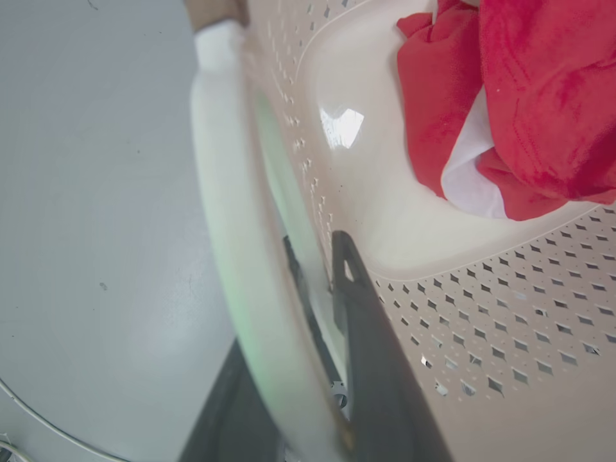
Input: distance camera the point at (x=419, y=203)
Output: About 25.7 cm.
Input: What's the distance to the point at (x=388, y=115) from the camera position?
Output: About 24.1 cm.
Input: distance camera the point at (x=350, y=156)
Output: About 25.1 cm.
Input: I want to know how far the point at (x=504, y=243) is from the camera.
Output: About 26.7 cm.
